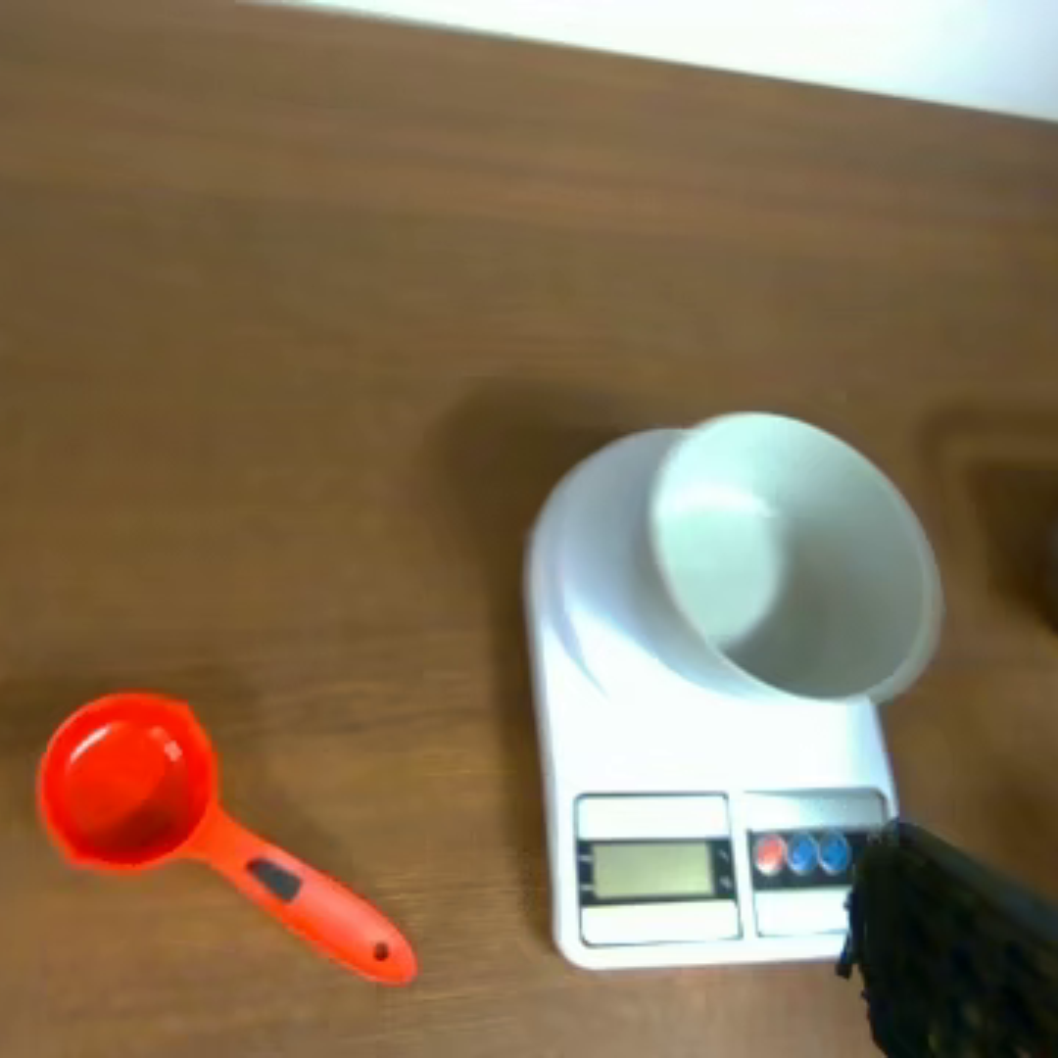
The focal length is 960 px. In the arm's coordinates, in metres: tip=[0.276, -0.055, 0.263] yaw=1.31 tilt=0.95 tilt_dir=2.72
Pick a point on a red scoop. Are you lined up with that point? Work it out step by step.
Red scoop: pixel (133, 812)
Where the gripper would land, going straight down: (243, 971)
Gap right in the image ≈ -0.044 m
Gap up in the image ≈ 0.050 m
Image right, in the arm's axes = (cos(yaw), sin(yaw)) = (cos(1.31), sin(1.31)) = (0.258, 0.966)
Image up, in the arm's axes = (-sin(yaw), cos(yaw)) = (-0.966, 0.258)
Move = gap right × image right + gap up × image up = -0.044 × (0.258, 0.966) + 0.050 × (-0.966, 0.258) = (-0.060, -0.030) m
New position = tip + move = (0.276, -0.055) + (-0.060, -0.030) = (0.216, -0.085) m
Length of the move = √((-0.060)² + (-0.030)²) = 0.067 m
Lined up (within 0.02 m)? 0.067 ≥ 0.02, so no
